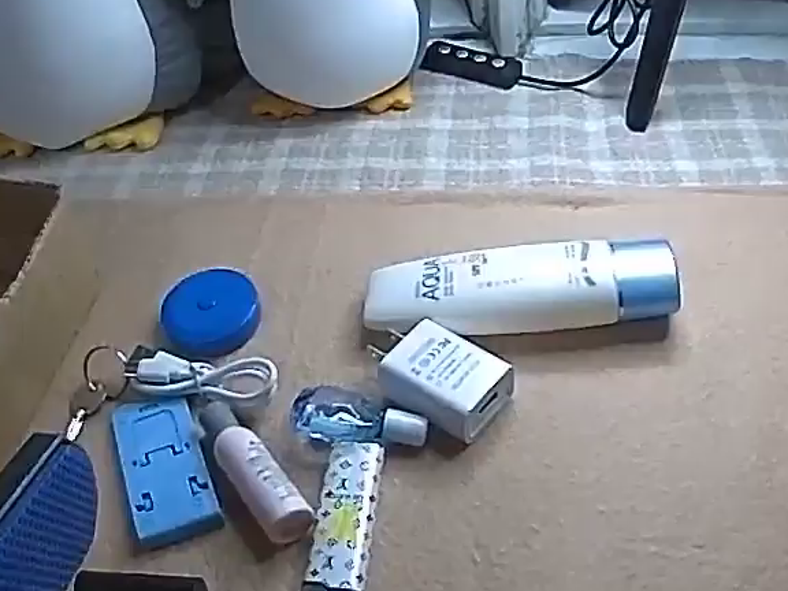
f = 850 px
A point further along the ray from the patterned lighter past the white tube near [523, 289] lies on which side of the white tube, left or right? right
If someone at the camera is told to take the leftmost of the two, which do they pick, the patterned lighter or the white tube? the patterned lighter
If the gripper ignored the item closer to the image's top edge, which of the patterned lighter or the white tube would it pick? the patterned lighter
